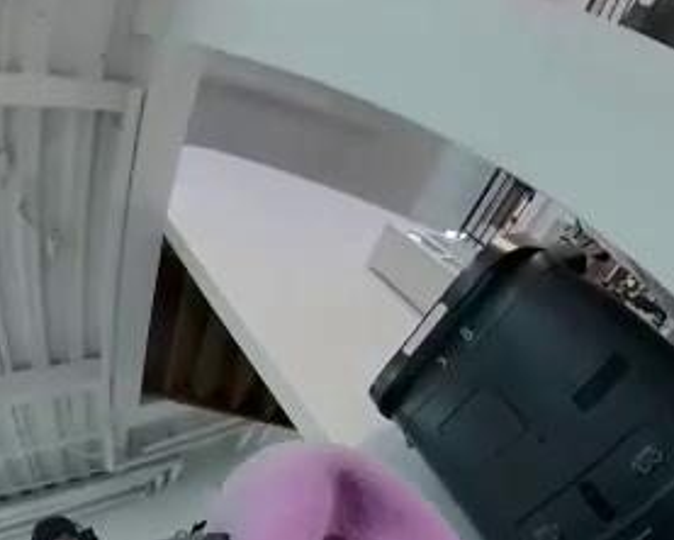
Estimate the camera's range to the spot at (577, 361). Report lengths in feet. -> Around 2.0 ft
does the spot at (293, 366) sit further than 2 ft away from the lens
True or false? -> True
The spot at (232, 249) or the spot at (79, 497): which one is farther away from the camera? -> The spot at (79, 497)
Distance between the spot at (375, 20) and the spot at (577, 361) please
Report lengths in feet. -> Around 2.1 ft
How far back from the lens is the spot at (495, 205)? Report lengths in feet. -> Around 18.4 ft
From where the camera is, is the spot at (237, 198) the more distant one compared to the spot at (375, 20)? True or false? -> True
Say how far the spot at (495, 205) is from the spot at (293, 366). Report lengths in feet. -> Around 17.5 ft
How far is the spot at (79, 497) away from the spot at (237, 198)? Report lengths in feet. -> Around 9.3 ft
